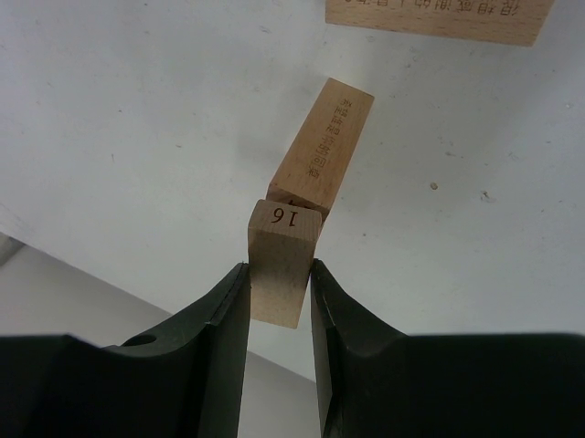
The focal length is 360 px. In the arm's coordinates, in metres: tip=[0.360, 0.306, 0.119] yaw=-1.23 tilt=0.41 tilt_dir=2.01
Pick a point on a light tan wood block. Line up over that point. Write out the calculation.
Light tan wood block: pixel (283, 232)
Going straight down, the gripper lands at: (281, 268)
Error right in the image ~ 0.002 m
Error up in the image ~ 0.027 m
Image right, in the arm's axes = (cos(yaw), sin(yaw)) = (cos(-1.23), sin(-1.23)) = (0.334, -0.942)
Image up, in the arm's axes = (-sin(yaw), cos(yaw)) = (0.942, 0.334)
Move = error right * image right + error up * image up = 0.002 * (0.334, -0.942) + 0.027 * (0.942, 0.334) = (0.026, 0.007) m
Goal = tip + move = (0.360, 0.306) + (0.026, 0.007) = (0.386, 0.313) m
Length of the move = sqrt(0.026**2 + 0.007**2) = 0.027 m
Lined up to begin with (within 0.02 m)? 0.027 >= 0.02, so no
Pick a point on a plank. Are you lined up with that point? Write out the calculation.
Plank: pixel (307, 178)
Going straight down, the gripper lands at: (281, 268)
Error right in the image ~ 0.001 m
Error up in the image ~ 0.030 m
Image right, in the arm's axes = (cos(yaw), sin(yaw)) = (cos(-1.23), sin(-1.23)) = (0.334, -0.942)
Image up, in the arm's axes = (-sin(yaw), cos(yaw)) = (0.942, 0.334)
Move = error right * image right + error up * image up = 0.001 * (0.334, -0.942) + 0.030 * (0.942, 0.334) = (0.029, 0.009) m
Goal = tip + move = (0.360, 0.306) + (0.029, 0.009) = (0.389, 0.315) m
Length of the move = sqrt(0.029**2 + 0.009**2) = 0.030 m
Lined up (within 0.02 m)? 0.030 >= 0.02, so no
